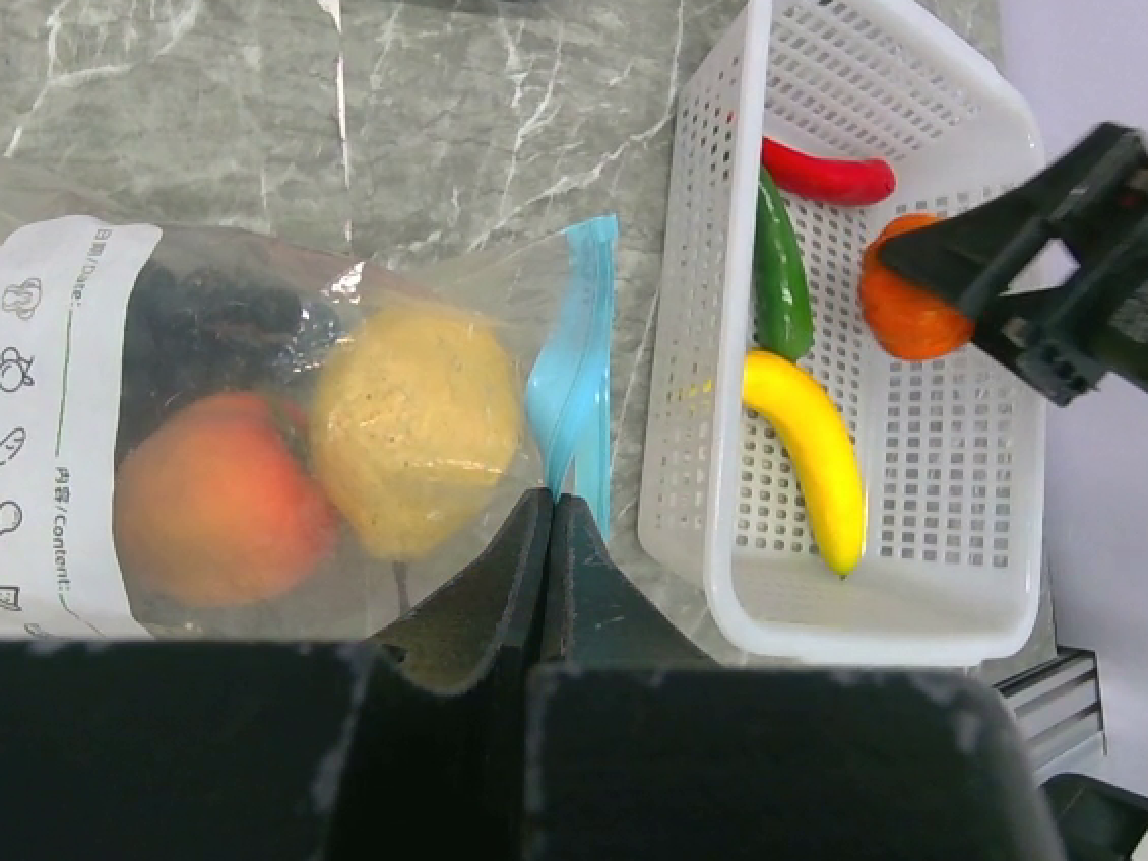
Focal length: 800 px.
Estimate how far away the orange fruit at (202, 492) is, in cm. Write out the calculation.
Actual size ≈ 6.8 cm
Opposite edges: (161, 426), (268, 599)
Size in the image = √((268 - 161)² + (599 - 426)²) = 203 px
Distance from the camera = focal length · actual size / size in the image = 800 · 6.8 / 203 = 26.8 cm
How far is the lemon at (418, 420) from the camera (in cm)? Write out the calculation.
Actual size ≈ 8.0 cm
Opposite edges: (326, 492), (507, 351)
Size in the image = √((507 - 326)² + (492 - 351)²) = 229 px
Distance from the camera = focal length · actual size / size in the image = 800 · 8.0 / 229 = 27.9 cm
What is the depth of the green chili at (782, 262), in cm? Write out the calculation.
Actual size ≈ 9.4 cm
Opposite edges: (782, 195), (782, 354)
Size in the image = 354 - 195 = 159 px
Distance from the camera = focal length · actual size / size in the image = 800 · 9.4 / 159 = 47.3 cm
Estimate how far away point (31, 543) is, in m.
0.236
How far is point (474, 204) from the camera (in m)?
0.392
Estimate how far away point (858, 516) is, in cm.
47.8
